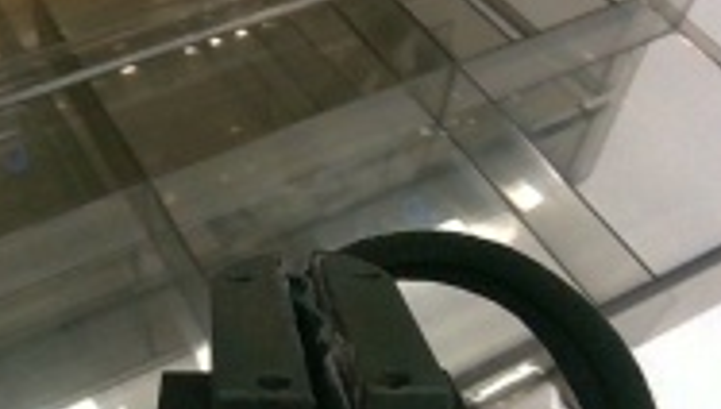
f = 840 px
[INFO] pixel column 618, row 229 distance from lens: 28.1 centimetres
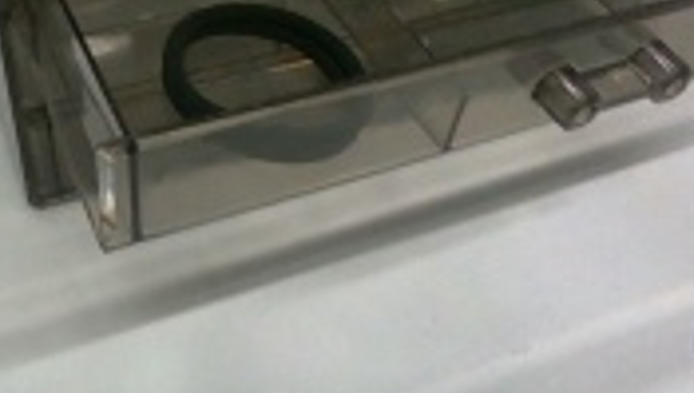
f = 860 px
[INFO] pixel column 208, row 367 distance from lens: 23.0 centimetres
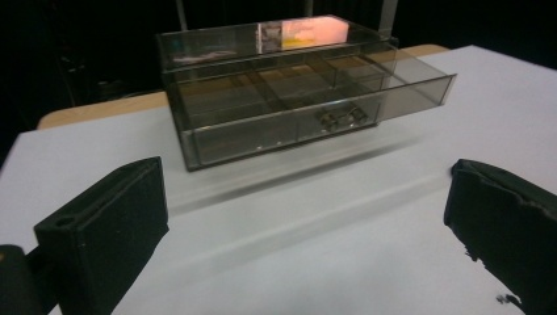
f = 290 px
[INFO] pixel column 149, row 240 distance from lens: 7.7 centimetres
